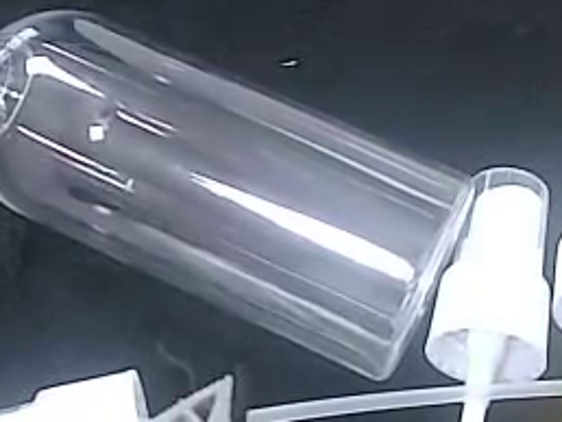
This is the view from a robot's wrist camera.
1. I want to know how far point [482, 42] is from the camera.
around 26.6 cm
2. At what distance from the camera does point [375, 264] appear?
around 18.4 cm
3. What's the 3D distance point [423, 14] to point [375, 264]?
around 11.0 cm
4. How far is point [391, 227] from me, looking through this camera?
around 18.6 cm
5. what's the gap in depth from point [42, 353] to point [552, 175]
around 3.5 cm
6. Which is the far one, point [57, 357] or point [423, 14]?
point [423, 14]
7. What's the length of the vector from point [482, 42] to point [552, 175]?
around 4.7 cm
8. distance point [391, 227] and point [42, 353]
around 7.6 cm
